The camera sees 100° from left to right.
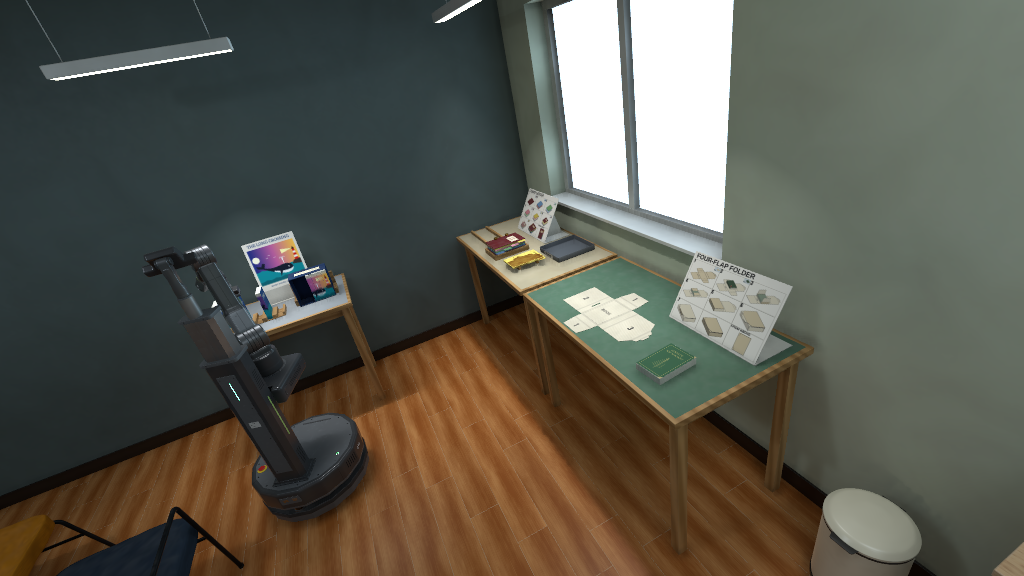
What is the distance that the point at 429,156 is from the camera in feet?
9.957

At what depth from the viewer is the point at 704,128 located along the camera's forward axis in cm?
190.0

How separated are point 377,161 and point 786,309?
2498 millimetres

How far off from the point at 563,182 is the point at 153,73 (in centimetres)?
244.3

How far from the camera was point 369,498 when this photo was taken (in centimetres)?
228.3

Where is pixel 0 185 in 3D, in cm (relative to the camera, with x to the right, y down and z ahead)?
(-261.0, -52.3, 221.0)

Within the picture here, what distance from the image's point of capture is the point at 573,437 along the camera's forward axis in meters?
2.391

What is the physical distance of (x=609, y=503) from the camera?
2012mm

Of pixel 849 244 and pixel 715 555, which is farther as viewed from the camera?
pixel 715 555

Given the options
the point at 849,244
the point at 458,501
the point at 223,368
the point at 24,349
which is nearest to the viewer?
the point at 849,244

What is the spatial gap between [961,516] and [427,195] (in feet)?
9.883

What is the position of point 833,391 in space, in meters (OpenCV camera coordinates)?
(1.178, 0.379, 1.588)

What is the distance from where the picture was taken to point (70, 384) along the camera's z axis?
2.642 m

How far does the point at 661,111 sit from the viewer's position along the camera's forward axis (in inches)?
82.43

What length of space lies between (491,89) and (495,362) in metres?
1.934

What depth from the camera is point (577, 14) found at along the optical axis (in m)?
2.410

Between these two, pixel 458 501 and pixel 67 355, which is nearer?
pixel 458 501

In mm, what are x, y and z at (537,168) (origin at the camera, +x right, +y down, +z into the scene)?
(186, -873, 3163)

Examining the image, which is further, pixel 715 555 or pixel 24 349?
pixel 24 349

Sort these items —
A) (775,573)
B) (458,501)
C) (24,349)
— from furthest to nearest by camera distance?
(24,349) > (458,501) > (775,573)

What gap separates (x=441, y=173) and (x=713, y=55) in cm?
190.5

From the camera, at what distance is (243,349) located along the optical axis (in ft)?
6.132

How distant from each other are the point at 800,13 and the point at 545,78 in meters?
1.742
